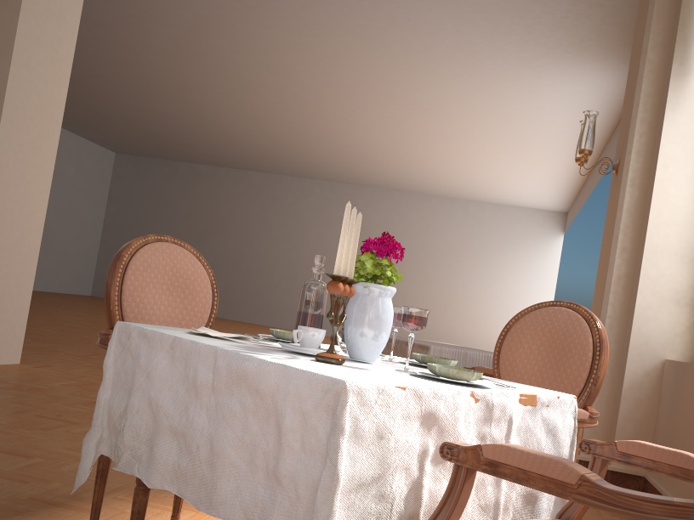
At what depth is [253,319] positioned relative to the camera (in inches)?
783

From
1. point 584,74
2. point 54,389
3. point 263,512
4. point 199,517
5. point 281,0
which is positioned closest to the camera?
point 263,512

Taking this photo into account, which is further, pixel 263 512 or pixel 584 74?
pixel 584 74

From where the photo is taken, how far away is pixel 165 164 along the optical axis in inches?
819

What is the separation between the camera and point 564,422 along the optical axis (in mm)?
1686

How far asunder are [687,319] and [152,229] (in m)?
18.1

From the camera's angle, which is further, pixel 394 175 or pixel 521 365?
pixel 394 175

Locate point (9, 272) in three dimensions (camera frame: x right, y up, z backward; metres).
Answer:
(-2.37, -0.09, -5.35)

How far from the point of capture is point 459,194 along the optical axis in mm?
18476

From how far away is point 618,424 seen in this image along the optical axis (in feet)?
13.6

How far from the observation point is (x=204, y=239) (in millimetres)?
20357

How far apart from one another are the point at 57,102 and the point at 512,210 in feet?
47.9

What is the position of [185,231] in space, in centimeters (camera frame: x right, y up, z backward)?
(-434, 76, -2048)

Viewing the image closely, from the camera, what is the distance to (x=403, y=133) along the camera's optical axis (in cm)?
1340

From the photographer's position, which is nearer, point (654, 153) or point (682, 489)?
point (682, 489)

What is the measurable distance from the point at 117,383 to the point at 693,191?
11.7 feet

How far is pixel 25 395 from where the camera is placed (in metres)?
4.35

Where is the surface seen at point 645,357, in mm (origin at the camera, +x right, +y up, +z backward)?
(1669, -545, -4168)

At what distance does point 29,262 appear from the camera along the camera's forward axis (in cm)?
555

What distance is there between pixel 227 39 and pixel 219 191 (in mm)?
10637

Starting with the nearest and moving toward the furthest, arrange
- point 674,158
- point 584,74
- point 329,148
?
1. point 674,158
2. point 584,74
3. point 329,148

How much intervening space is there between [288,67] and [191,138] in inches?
276

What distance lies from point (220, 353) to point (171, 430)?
0.69 ft
